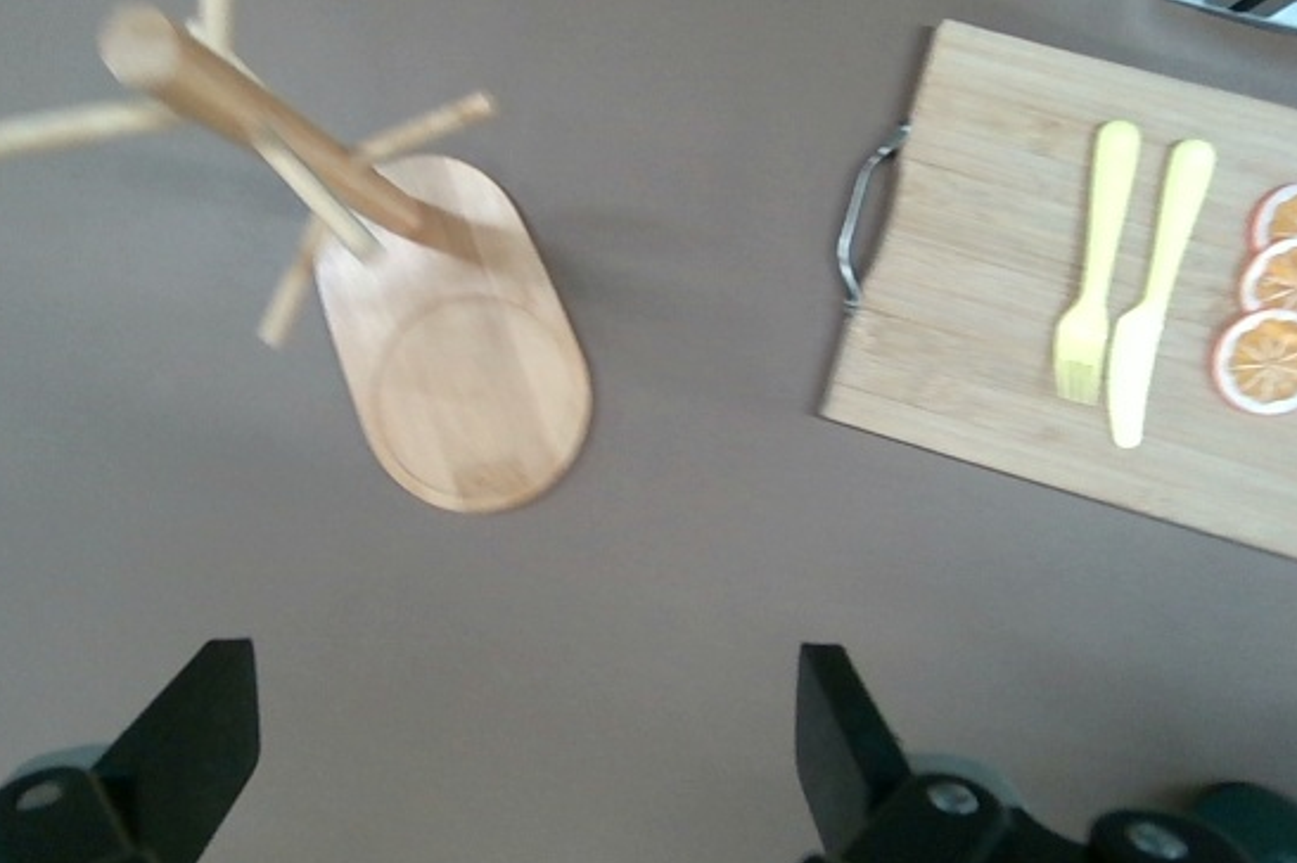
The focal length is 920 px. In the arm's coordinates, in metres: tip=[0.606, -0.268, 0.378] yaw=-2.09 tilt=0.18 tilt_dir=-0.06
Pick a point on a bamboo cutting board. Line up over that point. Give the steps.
Bamboo cutting board: pixel (942, 368)
Going straight down, the gripper lands at: (621, 502)
Gap right in the picture ≈ 0.183 m
Gap up in the picture ≈ 0.073 m
Picture right, in the arm's axes = (cos(yaw), sin(yaw)) = (cos(-2.09), sin(-2.09)) = (-0.496, -0.868)
Picture up, in the arm's axes = (-sin(yaw), cos(yaw)) = (0.868, -0.496)
Move = gap right · picture right + gap up · picture up = 0.183 · (-0.496, -0.868) + 0.073 · (0.868, -0.496) = (-0.027, -0.195) m
Goal = tip + move = (0.606, -0.268) + (-0.027, -0.195) = (0.579, -0.463) m
Length of the move = √((-0.027)² + (-0.195)²) = 0.197 m
Already lined up (within 0.02 m)? 0.197 ≥ 0.02, so no
